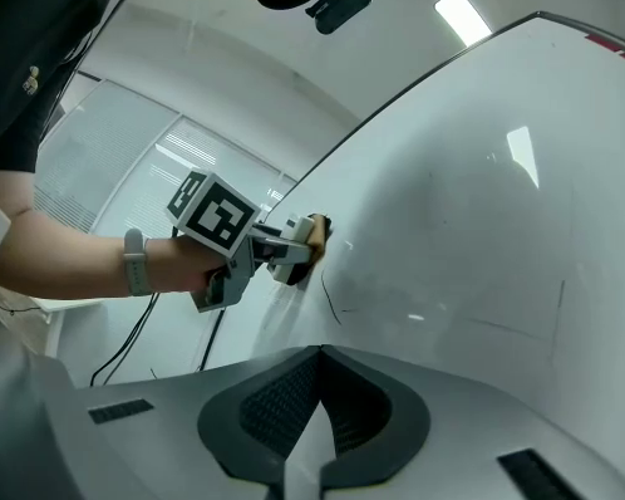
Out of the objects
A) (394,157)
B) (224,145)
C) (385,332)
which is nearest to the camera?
(385,332)

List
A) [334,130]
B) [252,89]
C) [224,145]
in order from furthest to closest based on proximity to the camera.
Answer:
[334,130] > [252,89] > [224,145]

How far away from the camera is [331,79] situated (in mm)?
1615

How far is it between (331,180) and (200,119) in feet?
5.700

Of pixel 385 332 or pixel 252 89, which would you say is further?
pixel 252 89

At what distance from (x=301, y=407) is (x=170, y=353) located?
1380mm

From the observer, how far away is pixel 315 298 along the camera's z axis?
25.7 centimetres

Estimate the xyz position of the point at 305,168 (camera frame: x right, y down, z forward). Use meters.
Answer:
(-0.078, -0.828, 1.845)

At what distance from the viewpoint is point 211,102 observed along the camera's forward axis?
148.4cm

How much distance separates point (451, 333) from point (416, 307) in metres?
0.034

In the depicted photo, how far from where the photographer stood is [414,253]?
15.2cm

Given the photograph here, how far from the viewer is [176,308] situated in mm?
1033

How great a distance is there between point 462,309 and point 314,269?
22.2 cm

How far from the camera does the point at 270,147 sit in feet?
5.615

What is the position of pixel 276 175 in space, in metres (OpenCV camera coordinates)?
(-0.335, -0.686, 1.666)

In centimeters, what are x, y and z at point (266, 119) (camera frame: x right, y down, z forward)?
(-49.9, -135.7, 173.7)

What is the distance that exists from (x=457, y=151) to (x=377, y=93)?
213.7 cm

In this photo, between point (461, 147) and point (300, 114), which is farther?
point (300, 114)

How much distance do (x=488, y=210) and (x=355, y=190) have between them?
22.0 cm

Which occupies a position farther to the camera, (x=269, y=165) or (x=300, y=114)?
(x=300, y=114)

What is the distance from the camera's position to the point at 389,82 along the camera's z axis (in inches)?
54.56

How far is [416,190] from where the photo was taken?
183 mm

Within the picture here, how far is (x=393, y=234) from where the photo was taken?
187 millimetres
